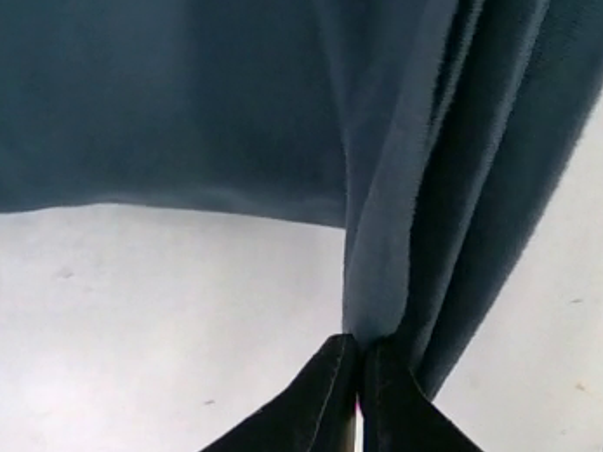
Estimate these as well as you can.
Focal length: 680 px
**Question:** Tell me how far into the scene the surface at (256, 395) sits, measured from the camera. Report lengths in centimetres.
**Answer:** 26.7 centimetres from the camera.

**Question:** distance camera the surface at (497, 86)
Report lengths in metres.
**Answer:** 0.150 metres from the camera.

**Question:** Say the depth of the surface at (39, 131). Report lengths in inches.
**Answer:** 8.4 inches.

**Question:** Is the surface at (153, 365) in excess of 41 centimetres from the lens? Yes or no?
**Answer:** no

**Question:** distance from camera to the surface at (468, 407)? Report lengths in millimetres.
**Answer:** Approximately 288 millimetres.

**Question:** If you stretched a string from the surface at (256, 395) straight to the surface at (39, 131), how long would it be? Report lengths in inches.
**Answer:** Approximately 4.8 inches.

